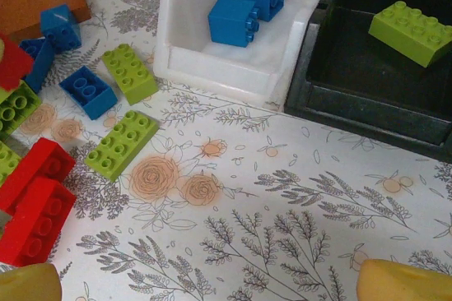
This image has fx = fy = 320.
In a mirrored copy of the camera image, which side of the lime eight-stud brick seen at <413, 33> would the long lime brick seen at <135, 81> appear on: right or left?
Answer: right
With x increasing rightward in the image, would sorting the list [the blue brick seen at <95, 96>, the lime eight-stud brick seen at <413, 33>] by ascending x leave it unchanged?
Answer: yes
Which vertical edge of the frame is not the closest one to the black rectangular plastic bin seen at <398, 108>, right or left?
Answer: left
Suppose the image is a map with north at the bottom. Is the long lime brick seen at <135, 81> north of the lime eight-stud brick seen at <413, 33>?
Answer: yes
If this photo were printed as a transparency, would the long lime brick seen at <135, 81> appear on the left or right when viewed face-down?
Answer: right
